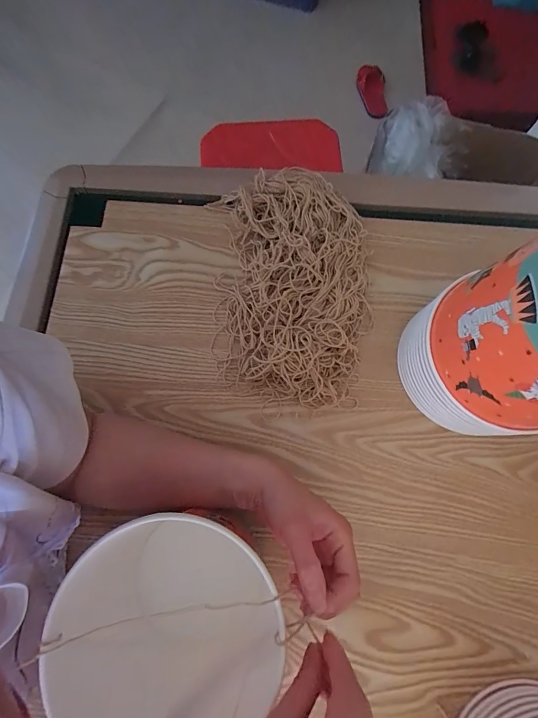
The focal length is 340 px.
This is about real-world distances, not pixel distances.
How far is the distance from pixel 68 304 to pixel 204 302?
6.87 inches

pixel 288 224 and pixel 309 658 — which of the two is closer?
pixel 309 658

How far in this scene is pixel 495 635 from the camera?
1.142 feet

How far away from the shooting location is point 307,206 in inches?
15.91

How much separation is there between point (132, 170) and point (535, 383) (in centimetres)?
55.0

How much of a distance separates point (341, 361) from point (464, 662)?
323mm

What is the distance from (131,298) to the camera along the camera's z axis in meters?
0.439

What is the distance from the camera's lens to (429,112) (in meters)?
0.702

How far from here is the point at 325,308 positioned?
1.309ft

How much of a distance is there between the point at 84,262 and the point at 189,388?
0.224 meters

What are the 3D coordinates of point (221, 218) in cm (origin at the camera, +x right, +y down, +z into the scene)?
(-6.4, -18.9, 46.2)

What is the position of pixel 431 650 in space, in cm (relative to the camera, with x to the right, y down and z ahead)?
(16.3, 29.2, 34.5)

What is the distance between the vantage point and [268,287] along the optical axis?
1.331ft

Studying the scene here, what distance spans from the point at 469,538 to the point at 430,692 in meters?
0.149

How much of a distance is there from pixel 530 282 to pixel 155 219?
1.403ft

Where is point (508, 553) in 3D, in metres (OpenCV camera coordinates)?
(0.253, 0.206, 0.364)

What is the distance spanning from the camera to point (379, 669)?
0.342m

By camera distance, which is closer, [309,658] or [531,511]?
[309,658]

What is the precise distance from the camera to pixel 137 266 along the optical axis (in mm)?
452

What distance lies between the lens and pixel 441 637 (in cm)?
34.7

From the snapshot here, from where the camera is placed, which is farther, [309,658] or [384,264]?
[384,264]
